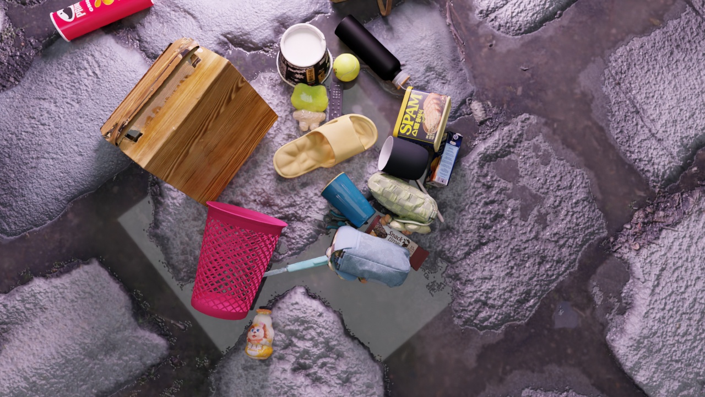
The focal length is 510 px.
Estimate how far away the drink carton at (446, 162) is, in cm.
122.7
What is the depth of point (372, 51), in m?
1.210
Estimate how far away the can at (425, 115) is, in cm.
121.2
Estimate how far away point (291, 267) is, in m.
1.193
